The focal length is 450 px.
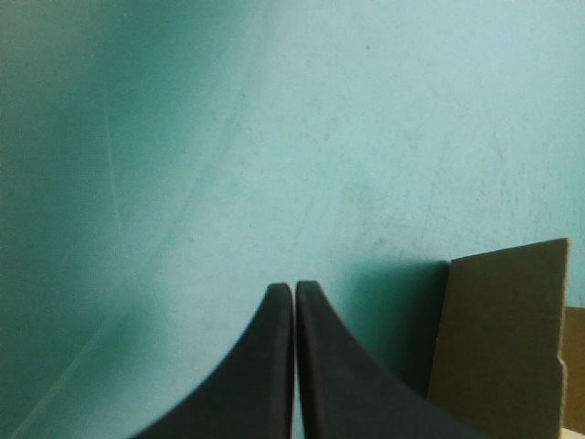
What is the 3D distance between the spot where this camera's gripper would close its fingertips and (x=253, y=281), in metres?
0.150

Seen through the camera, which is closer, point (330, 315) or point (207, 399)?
point (207, 399)

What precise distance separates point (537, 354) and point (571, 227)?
22.5 cm

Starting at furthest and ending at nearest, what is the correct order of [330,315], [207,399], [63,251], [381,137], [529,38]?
[529,38], [381,137], [63,251], [330,315], [207,399]

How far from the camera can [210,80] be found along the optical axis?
28.4 centimetres

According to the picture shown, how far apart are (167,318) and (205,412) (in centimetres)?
18.7

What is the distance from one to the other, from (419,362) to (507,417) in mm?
78

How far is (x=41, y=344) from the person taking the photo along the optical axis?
8.46 inches

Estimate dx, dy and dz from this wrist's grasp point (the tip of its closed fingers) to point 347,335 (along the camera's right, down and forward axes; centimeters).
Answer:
(1.0, -0.4, -3.1)

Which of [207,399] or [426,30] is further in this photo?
[426,30]

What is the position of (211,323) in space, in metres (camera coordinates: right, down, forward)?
(-0.043, 0.070, 0.251)

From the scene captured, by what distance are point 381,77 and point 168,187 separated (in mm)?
187

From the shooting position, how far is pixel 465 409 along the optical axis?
0.262m

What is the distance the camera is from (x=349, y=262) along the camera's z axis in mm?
299

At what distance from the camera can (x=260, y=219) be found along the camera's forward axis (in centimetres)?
27.8

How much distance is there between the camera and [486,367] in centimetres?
25.8

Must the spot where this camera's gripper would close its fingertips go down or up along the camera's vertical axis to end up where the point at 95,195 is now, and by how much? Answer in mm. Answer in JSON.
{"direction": "up", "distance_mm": 32}

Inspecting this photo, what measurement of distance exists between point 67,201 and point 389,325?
0.210 meters

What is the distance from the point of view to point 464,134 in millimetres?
374

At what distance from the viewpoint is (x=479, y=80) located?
1.301 ft

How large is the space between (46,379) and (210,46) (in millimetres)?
206

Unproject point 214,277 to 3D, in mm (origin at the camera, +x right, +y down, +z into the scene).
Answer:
(-42, 46, 257)

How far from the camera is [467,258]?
317 millimetres

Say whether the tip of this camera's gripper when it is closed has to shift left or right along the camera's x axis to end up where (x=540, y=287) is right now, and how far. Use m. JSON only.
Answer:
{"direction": "right", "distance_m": 0.133}

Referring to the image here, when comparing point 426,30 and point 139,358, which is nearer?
point 139,358

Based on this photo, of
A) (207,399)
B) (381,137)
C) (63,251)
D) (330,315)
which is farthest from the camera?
(381,137)

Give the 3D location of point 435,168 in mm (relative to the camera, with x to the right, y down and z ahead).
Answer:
(113, -22, 351)
